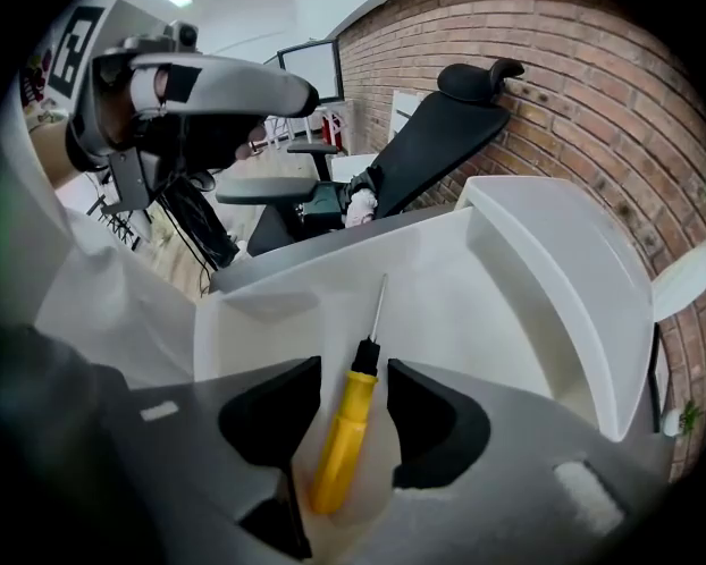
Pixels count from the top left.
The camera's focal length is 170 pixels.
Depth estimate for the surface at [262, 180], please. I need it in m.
Roughly 0.326 m.
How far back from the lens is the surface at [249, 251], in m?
The camera is 0.612 m from the surface at [249, 251].
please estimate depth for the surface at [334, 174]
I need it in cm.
87.8 cm from the camera.
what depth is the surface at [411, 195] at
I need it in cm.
I'd say 41.0 cm.
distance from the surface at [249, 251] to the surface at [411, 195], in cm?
Best guess: 61.0 cm.
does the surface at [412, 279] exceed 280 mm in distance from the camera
No.
